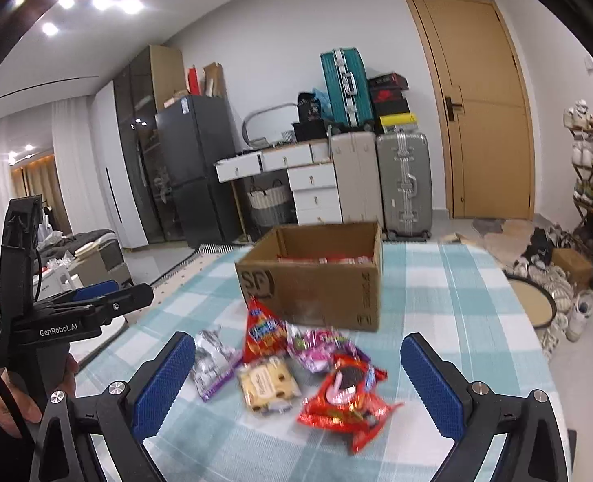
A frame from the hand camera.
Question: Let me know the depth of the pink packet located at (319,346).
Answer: The pink packet located at (319,346) has a depth from the camera of 25.2 cm.

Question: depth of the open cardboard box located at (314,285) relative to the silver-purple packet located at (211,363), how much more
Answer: From the viewpoint, the open cardboard box located at (314,285) is farther than the silver-purple packet located at (211,363) by approximately 5.2 cm.

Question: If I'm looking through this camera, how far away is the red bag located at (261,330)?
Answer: From the viewpoint of this photo, the red bag located at (261,330) is 29.9 cm away.

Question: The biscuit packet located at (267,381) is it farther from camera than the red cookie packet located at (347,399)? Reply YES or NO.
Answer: YES

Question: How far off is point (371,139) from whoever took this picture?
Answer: Point (371,139) has a depth from the camera of 152.0 cm.

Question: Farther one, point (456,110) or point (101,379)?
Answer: Looking at point (456,110) and point (101,379), the one further back is point (456,110).

